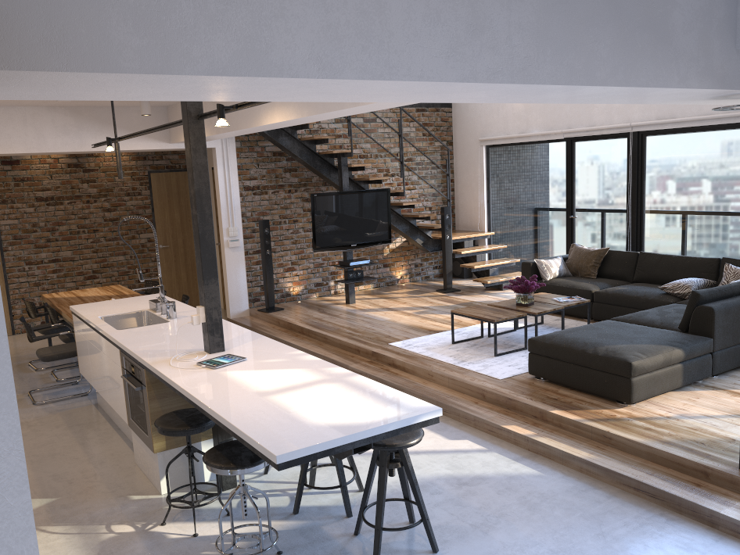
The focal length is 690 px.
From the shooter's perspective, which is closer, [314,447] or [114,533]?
[314,447]

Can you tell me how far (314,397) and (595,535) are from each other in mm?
1694

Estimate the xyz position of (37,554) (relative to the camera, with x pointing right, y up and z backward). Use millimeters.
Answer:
(-502, -419, -1035)

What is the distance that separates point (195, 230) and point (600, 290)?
4909mm

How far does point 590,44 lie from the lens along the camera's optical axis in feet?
8.98

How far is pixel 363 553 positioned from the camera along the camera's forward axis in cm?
360

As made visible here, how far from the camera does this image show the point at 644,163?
832cm

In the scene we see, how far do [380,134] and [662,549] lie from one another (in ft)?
21.8

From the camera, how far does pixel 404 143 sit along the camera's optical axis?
9.36 metres

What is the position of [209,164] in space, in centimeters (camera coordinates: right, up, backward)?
(-239, 168, -1031)

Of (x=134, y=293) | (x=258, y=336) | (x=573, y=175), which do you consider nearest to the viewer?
(x=258, y=336)

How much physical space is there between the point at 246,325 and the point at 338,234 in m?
1.66

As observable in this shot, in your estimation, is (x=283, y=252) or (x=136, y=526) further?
(x=283, y=252)

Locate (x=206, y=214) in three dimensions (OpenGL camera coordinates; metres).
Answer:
(-0.98, 0.38, -4.15)

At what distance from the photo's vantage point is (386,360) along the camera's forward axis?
6688 mm

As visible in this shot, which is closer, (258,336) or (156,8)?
(156,8)

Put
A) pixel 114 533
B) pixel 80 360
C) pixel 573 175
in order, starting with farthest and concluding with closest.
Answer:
pixel 573 175, pixel 80 360, pixel 114 533

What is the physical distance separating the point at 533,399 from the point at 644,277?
326 centimetres

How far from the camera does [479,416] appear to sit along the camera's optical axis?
521 cm

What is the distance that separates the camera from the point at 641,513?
386cm

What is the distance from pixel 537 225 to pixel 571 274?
5.27 feet

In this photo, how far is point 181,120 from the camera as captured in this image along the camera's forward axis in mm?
4310

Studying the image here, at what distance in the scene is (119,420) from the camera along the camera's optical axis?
559 centimetres
